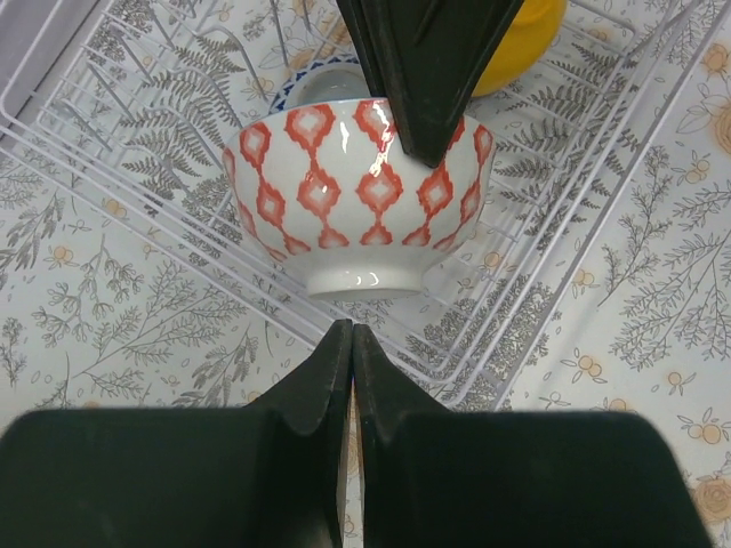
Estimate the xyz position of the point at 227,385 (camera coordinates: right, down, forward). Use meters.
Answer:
(-0.097, 0.081, 0.339)

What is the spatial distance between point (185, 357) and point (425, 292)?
0.623 ft

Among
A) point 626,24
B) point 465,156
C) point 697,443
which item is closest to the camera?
point 465,156

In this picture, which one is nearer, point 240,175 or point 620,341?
point 240,175

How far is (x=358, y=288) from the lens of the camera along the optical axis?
164 mm

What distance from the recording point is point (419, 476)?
0.032 metres

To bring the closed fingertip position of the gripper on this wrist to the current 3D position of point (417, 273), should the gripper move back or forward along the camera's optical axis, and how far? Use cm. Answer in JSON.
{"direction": "forward", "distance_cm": 2.3}

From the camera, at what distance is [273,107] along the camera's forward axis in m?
0.283

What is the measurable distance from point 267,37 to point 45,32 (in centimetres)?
18.5

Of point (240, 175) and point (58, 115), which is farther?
point (58, 115)

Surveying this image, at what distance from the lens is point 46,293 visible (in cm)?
36.3

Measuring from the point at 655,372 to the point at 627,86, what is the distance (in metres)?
0.203

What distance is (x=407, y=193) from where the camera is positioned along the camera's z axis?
14.9cm

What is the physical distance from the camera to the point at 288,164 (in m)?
0.151

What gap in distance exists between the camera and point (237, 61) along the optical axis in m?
0.358

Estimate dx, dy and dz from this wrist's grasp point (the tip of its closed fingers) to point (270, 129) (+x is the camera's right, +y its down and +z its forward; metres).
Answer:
(-0.028, -0.068, 0.002)

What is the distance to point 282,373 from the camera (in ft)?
1.098

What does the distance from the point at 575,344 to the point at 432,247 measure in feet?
0.657

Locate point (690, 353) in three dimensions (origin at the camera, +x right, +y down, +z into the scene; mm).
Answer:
(228, 51, 302)

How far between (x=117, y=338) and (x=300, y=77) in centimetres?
24.4

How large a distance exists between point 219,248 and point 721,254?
14.16 inches

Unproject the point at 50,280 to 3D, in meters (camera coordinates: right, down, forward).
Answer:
(-0.251, 0.002, 0.363)

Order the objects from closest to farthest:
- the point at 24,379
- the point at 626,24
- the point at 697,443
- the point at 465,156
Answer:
the point at 465,156, the point at 697,443, the point at 626,24, the point at 24,379

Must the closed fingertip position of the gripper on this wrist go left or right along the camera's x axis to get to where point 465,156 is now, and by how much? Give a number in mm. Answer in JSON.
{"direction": "right", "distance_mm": 39}

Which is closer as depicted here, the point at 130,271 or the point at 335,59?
the point at 335,59

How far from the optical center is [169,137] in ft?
1.181

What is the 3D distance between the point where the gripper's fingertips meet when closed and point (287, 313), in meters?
0.195
